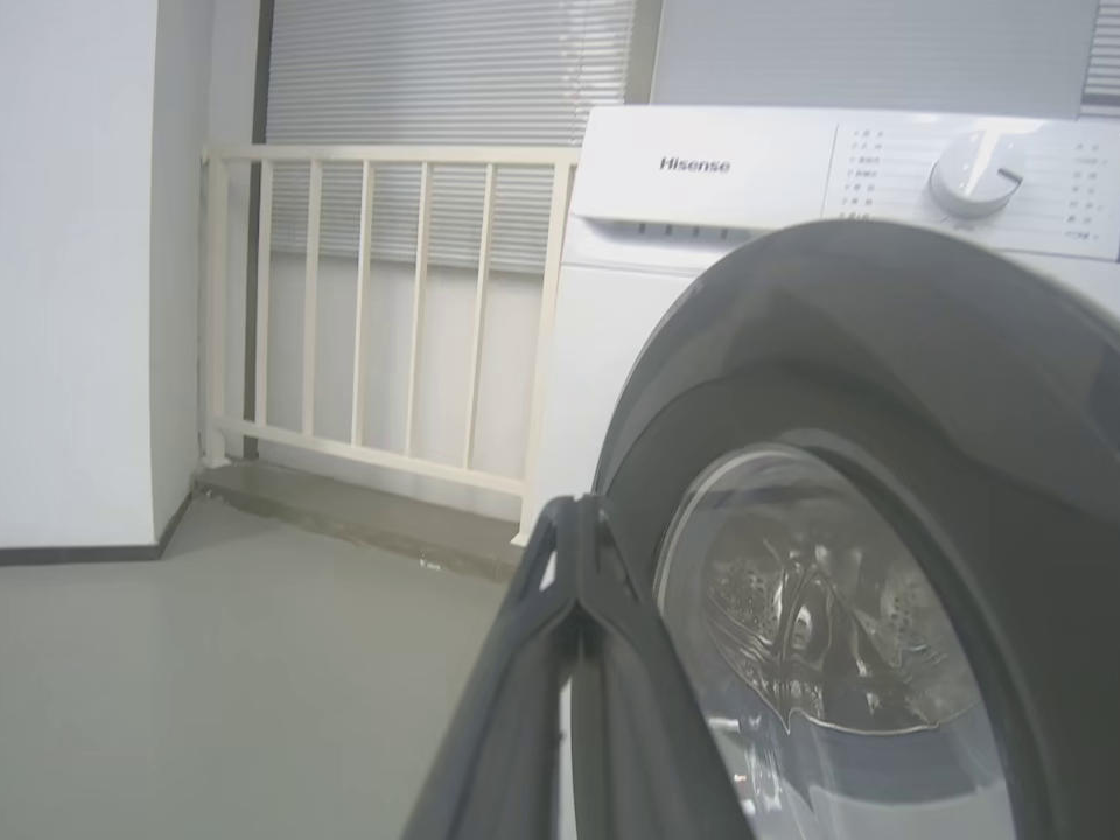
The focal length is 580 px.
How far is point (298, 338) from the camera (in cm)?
151.7
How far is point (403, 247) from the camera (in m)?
1.386
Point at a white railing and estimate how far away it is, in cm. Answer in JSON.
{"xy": [432, 155], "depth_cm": 129.0}
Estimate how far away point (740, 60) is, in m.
1.142
